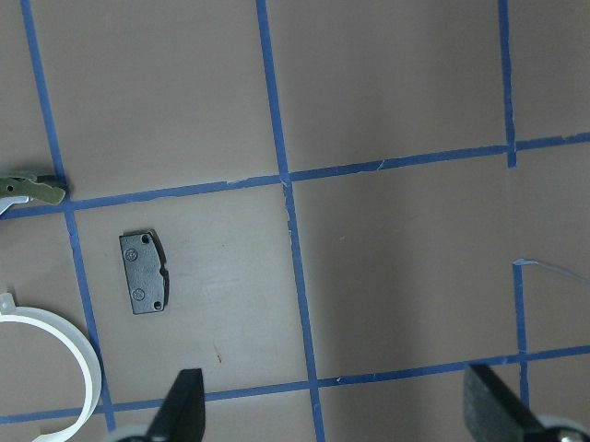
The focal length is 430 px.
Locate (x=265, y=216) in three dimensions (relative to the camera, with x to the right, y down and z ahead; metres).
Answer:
(-0.034, -0.006, 0.465)

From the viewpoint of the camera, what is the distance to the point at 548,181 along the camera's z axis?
45.8cm

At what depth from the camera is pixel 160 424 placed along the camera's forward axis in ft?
0.366

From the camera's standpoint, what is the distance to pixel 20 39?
441 mm

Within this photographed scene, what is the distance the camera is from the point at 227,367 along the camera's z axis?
1.606 feet

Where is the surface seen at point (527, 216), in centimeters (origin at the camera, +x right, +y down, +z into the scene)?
(25.0, -0.6, 46.4)

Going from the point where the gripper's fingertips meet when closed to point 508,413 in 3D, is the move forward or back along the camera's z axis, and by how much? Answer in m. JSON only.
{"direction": "back", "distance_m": 0.046}

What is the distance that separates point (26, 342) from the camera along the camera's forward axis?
48.5 centimetres

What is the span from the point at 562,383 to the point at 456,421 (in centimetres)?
12.9

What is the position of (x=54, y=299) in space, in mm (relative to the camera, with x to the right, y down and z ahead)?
(-272, 87, 479)

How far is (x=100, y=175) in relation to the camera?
1.508 feet

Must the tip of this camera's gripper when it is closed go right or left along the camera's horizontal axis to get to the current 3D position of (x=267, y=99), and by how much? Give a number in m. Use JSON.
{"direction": "left", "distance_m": 0.044}

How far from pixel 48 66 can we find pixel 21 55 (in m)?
0.030

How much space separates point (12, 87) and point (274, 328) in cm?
38.1

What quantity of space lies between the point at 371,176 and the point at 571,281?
0.827 ft

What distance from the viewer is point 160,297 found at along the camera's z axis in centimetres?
46.9

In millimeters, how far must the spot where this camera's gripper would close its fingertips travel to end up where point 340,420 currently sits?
381

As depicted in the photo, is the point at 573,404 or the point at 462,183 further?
the point at 573,404

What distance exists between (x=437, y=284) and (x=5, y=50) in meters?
0.523

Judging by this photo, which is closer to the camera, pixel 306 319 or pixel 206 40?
pixel 206 40

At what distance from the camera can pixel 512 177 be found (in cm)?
45.8

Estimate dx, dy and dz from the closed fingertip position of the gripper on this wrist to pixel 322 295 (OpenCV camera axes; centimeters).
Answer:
(1.5, 2.4, 31.7)

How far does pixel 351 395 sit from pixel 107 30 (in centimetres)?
47.7

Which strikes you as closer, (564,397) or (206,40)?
(206,40)

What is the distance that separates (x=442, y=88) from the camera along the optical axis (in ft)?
1.462
